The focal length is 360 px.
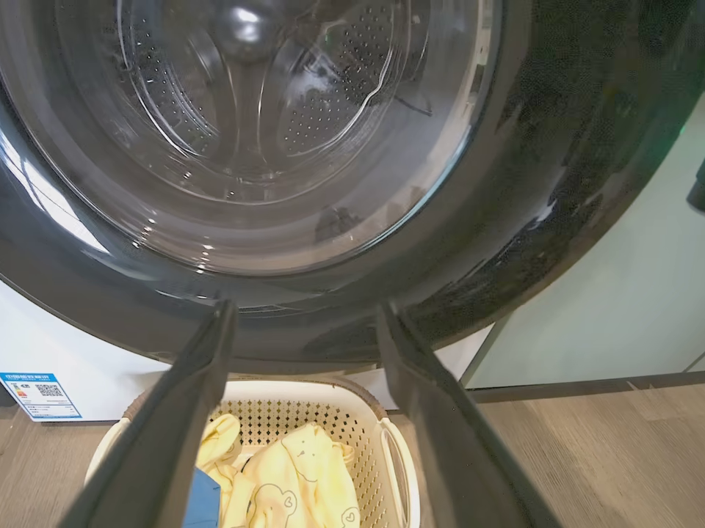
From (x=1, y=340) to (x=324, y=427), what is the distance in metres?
0.380

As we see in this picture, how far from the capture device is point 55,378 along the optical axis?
1.248ft

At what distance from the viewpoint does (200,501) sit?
1.149ft

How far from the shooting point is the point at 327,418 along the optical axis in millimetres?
453

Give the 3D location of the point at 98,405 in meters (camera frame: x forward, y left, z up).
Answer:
(0.426, 0.327, -0.184)

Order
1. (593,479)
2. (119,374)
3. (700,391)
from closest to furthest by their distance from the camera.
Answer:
(119,374), (593,479), (700,391)

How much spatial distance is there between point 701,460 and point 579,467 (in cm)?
22.5

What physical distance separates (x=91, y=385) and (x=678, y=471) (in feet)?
2.801

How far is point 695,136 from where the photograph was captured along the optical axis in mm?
324

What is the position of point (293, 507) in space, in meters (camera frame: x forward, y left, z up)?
(0.359, 0.059, -0.247)

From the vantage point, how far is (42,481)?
0.412 m

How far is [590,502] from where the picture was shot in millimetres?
525

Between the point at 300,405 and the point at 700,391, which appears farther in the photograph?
the point at 700,391

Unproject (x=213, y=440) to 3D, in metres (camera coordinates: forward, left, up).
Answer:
(0.404, 0.161, -0.206)

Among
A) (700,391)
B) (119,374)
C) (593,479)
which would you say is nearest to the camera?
(119,374)

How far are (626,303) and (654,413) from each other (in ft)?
1.150

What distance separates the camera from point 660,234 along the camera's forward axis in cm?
39.7

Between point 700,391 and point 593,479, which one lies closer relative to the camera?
point 593,479

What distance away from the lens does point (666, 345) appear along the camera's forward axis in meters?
0.565

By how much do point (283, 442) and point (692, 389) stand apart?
0.791 metres

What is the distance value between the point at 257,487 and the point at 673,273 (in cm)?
53.6

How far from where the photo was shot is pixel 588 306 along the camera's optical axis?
1.498 ft

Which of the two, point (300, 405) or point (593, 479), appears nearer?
point (300, 405)
